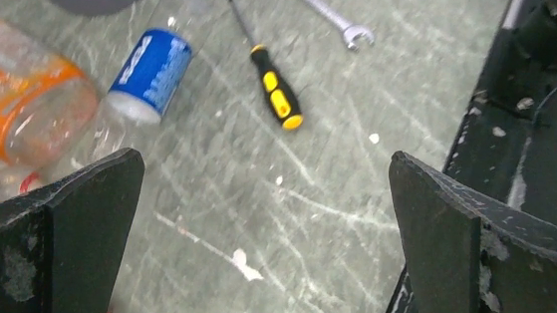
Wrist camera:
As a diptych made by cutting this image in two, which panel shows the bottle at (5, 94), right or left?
left
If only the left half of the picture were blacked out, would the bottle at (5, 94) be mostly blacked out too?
yes
